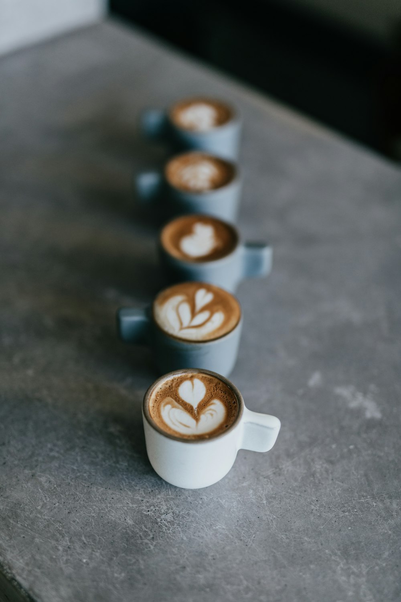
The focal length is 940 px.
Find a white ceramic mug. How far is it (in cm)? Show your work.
Position in the image: (209, 450)
Edges: (147, 454), (279, 426)
Size in pixels = sqrt((279 - 147)^2 + (454 - 426)^2) = 135 px
True size: about 10.6 cm
Distance from the camera = focal length * true size / size in pixels = 940 * 10.6 / 135 = 73.8 cm
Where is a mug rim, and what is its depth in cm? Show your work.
Position in the image: (193, 371)
Edges: (142, 404), (244, 406)
Size in pixels = sqrt((244 - 142)^2 + (406 - 404)^2) = 102 px
True size: about 8.1 cm
Distance from the camera = focal length * true size / size in pixels = 940 * 8.1 / 102 = 74.6 cm
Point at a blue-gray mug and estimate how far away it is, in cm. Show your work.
Position in the image: (186, 328)
Edges: (118, 324), (240, 330)
Size in pixels = sqrt((240 - 118)^2 + (330 - 324)^2) = 122 px
True size: about 10.8 cm
Distance from the camera = focal length * true size / size in pixels = 940 * 10.8 / 122 = 83.2 cm
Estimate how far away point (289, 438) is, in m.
0.818
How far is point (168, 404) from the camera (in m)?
0.753
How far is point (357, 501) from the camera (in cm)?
77.3
